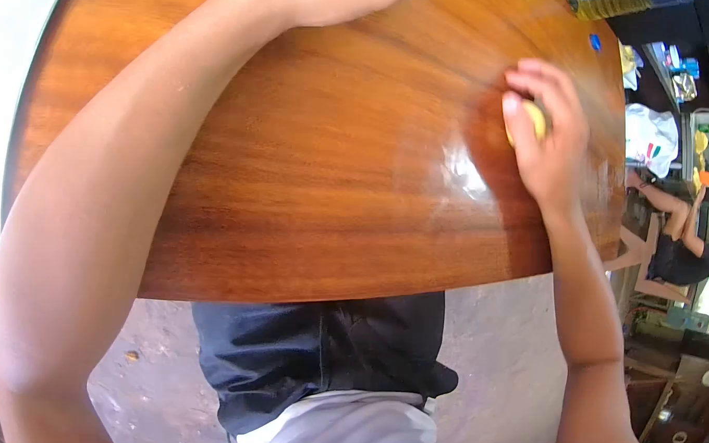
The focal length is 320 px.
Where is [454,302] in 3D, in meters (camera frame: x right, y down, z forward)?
(0.398, 0.332, 1.225)

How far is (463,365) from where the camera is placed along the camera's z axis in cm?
132.5

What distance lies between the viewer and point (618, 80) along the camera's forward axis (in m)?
0.407

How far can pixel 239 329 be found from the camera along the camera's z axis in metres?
0.346

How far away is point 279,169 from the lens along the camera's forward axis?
0.612ft

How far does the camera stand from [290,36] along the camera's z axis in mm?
177

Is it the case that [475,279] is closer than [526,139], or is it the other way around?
[526,139]

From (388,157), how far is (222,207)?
0.377ft

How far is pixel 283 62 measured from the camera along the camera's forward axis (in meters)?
0.177

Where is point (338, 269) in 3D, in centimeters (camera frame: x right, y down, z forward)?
(-1.1, 3.2, 21.2)

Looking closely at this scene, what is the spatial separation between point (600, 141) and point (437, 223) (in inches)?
14.05

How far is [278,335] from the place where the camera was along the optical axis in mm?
371

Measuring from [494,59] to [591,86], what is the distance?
0.240 m

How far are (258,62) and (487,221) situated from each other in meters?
0.222

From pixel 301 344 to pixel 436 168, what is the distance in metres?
0.269

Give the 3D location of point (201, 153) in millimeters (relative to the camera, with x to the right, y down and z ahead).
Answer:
(-88, -38, 166)

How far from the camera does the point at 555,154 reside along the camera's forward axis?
23.4cm

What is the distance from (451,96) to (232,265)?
20.4 cm

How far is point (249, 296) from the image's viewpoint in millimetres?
188
